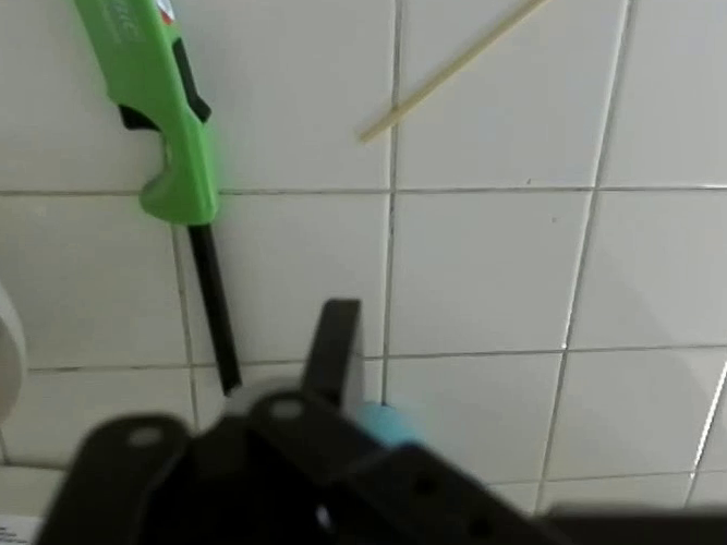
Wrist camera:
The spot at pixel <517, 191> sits 17 inches from the camera.
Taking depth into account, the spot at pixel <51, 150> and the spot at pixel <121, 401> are 6 inches apart.
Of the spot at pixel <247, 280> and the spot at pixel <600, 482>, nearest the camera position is the spot at pixel <247, 280>.
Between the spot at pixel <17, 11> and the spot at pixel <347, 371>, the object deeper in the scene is the spot at pixel <17, 11>.
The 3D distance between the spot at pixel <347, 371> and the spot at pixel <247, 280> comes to 12 inches.
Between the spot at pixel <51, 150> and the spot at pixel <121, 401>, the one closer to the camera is the spot at pixel <51, 150>.
